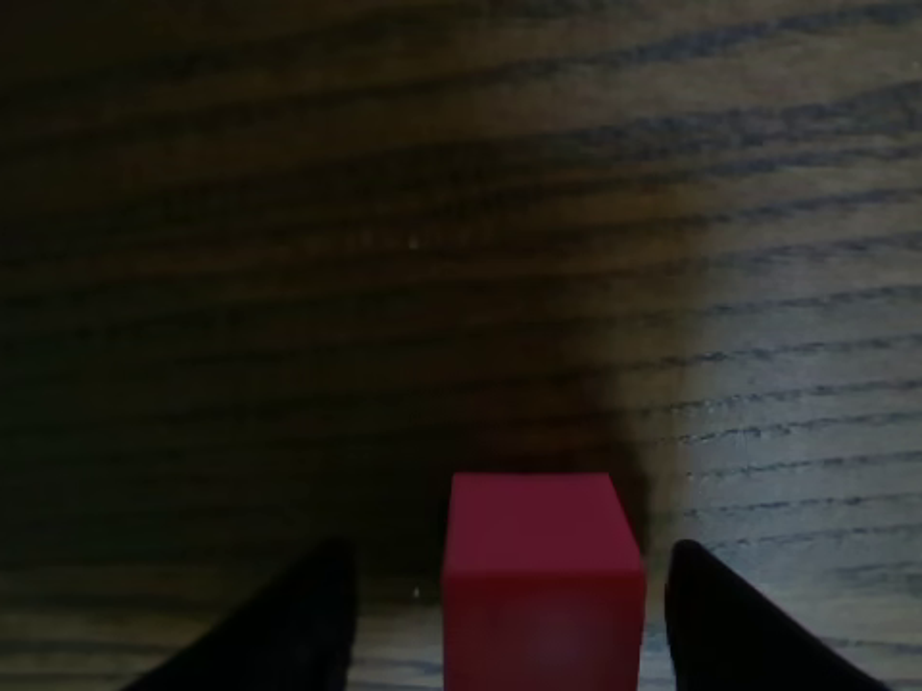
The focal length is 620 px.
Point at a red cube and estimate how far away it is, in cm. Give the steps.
Location: (544, 572)
Edges: (442, 582), (644, 582)
Apparent size = 644 − 442 = 202 px
Real size ≈ 2.5 cm
Distance from the camera = focal length × real size / apparent size = 620 × 2.5 / 202 = 7.7 cm
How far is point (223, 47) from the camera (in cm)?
8.5
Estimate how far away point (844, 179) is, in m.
0.092
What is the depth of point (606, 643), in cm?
7.7
